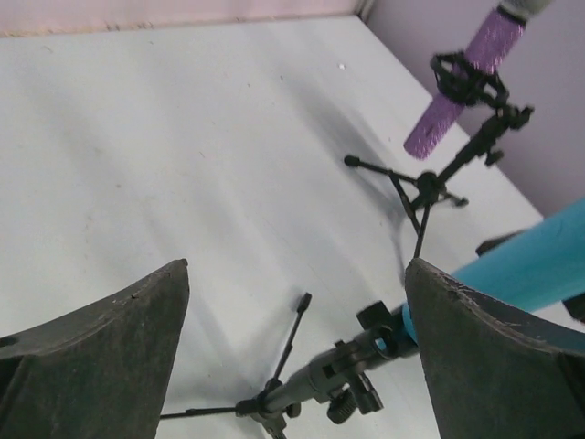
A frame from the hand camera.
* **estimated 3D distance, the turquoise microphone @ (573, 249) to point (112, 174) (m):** 0.412
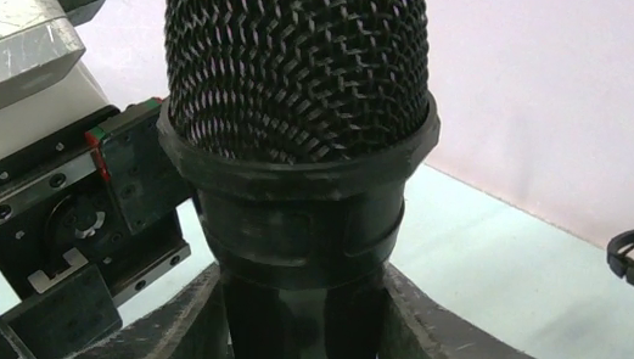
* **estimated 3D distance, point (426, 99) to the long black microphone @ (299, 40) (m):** 0.028
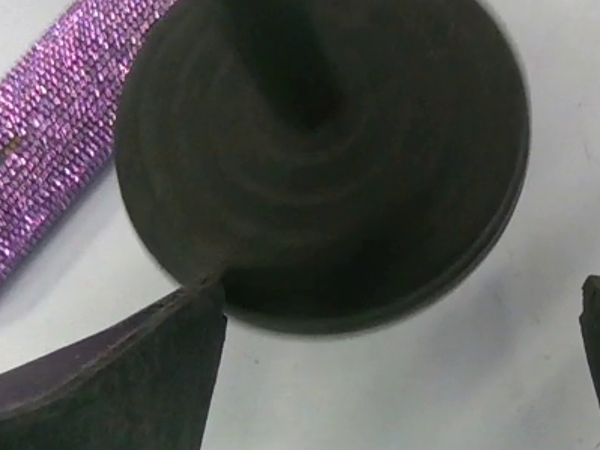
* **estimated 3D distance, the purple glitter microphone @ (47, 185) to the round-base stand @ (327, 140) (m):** 0.100
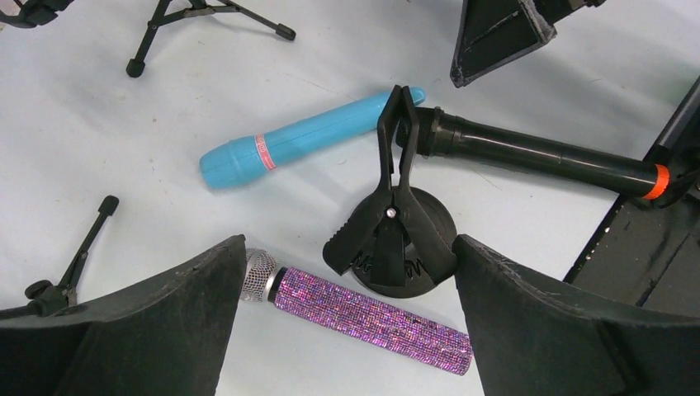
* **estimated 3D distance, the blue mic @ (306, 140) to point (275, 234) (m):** 0.104
